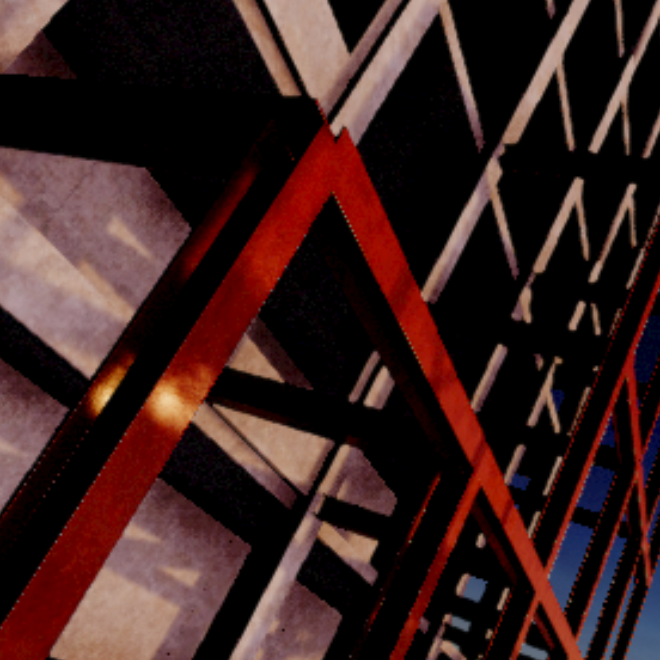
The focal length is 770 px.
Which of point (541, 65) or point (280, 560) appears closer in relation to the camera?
point (280, 560)

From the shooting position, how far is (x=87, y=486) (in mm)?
3454

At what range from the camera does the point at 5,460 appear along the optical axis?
12.6 metres

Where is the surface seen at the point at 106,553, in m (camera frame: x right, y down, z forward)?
(-1.01, 1.05, 3.59)

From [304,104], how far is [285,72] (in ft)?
20.5

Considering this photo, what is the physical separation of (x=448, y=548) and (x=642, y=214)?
24.5 meters

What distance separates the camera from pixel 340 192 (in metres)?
4.59

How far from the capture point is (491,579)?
415 inches

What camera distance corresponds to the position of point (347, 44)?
37.5 ft

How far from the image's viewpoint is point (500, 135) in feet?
51.1

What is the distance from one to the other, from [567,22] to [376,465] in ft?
40.3

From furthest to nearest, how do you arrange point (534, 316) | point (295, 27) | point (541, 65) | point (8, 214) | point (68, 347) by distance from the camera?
point (534, 316), point (541, 65), point (295, 27), point (68, 347), point (8, 214)

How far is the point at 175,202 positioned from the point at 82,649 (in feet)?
27.7

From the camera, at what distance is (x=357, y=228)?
480 cm

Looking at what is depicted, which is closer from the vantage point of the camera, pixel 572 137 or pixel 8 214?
pixel 8 214

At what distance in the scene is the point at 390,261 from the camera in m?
5.20

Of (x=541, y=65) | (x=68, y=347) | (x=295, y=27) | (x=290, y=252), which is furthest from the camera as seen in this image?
(x=541, y=65)

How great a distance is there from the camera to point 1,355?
12.0 meters

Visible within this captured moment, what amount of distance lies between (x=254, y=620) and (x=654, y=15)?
66.7ft

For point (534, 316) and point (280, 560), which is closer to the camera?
point (280, 560)

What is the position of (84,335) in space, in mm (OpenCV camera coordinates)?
(-2471, 129, 8394)

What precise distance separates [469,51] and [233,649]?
1451cm

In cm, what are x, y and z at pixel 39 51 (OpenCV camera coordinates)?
(-398, -382, 1209)
